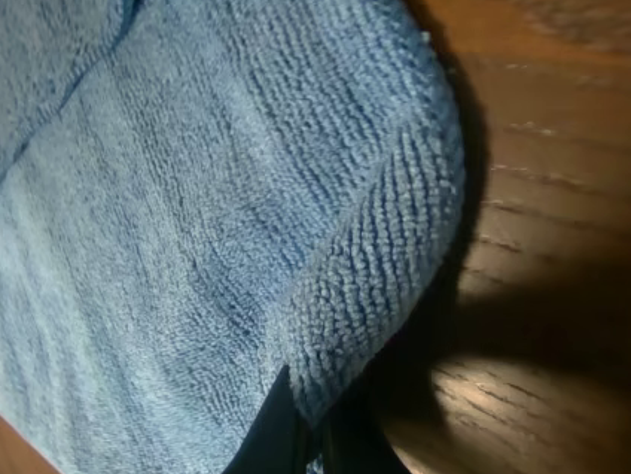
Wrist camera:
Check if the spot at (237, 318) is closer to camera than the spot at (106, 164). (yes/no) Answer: Yes
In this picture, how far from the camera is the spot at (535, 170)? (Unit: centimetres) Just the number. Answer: 6.8
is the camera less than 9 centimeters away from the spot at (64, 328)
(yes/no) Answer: No
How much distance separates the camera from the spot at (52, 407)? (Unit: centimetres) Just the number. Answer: 19.2
